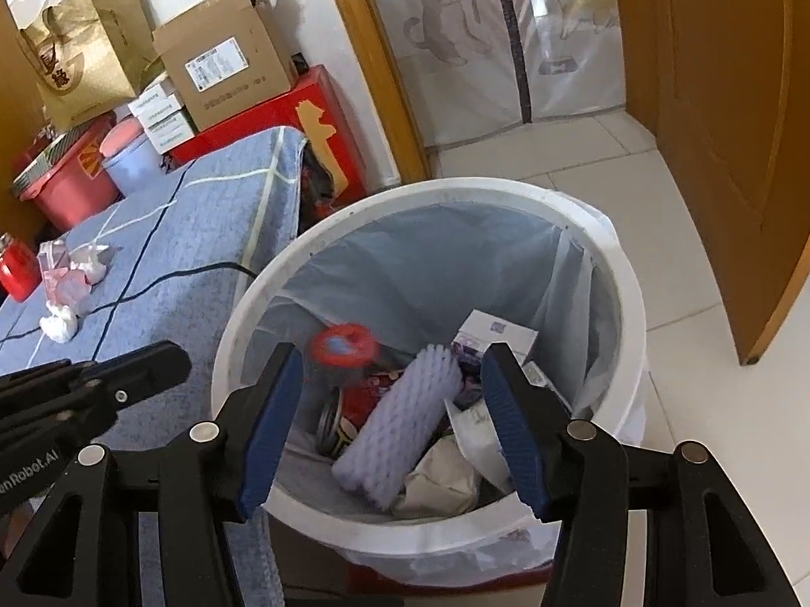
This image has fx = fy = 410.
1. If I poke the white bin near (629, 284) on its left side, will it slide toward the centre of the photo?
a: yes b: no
b
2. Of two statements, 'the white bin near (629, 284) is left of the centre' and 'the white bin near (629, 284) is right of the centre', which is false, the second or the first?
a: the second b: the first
b
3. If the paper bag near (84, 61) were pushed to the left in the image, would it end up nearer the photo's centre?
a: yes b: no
b
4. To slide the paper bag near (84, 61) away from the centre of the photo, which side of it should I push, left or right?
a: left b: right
b
